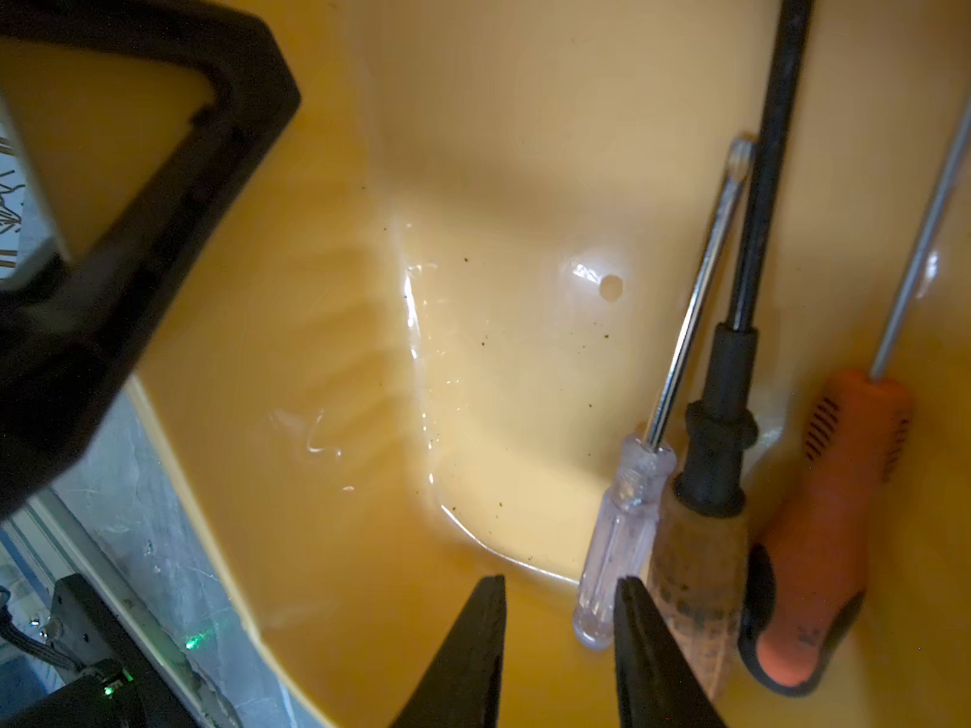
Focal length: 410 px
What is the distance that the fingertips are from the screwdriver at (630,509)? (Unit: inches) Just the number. 1.4
